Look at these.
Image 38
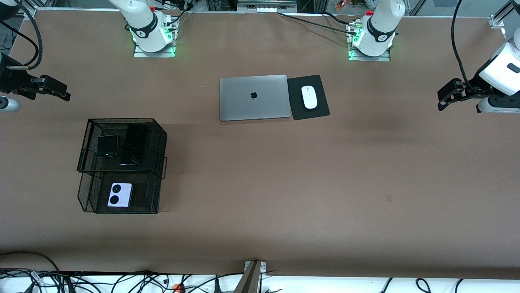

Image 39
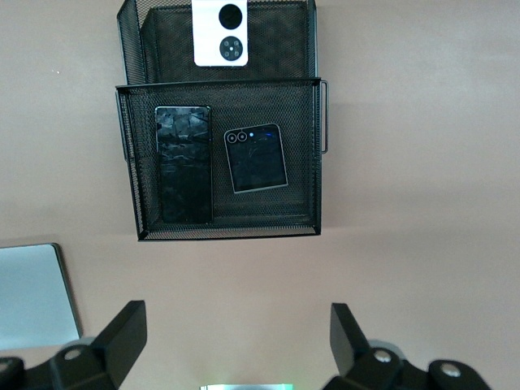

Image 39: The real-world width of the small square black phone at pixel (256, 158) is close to three inches.
